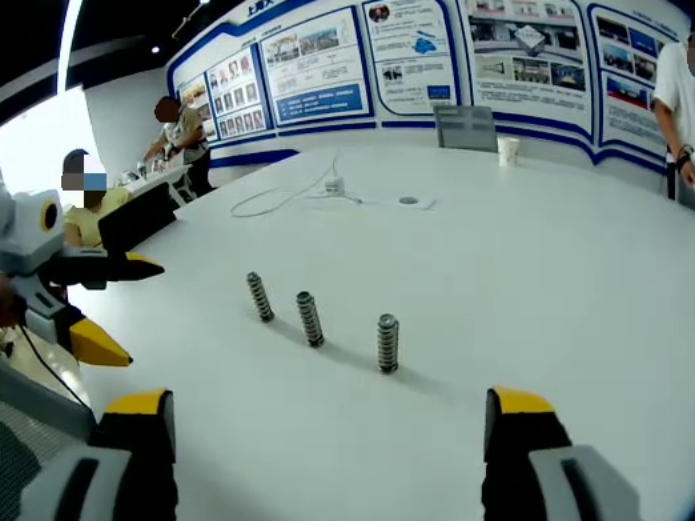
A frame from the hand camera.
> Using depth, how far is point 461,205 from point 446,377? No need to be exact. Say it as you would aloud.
thirty-seven centimetres
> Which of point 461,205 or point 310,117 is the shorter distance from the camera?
point 461,205
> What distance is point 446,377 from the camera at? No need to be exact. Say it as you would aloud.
twenty-one centimetres
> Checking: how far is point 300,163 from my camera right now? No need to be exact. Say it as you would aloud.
one hundred one centimetres
